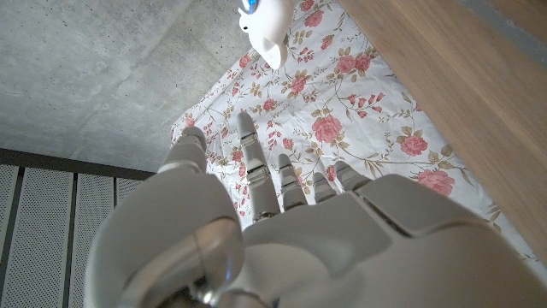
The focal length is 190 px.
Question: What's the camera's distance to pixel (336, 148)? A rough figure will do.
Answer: That's 544 mm.

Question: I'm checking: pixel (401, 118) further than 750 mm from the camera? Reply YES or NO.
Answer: NO

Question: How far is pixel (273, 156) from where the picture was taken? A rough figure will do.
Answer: That's 639 mm.

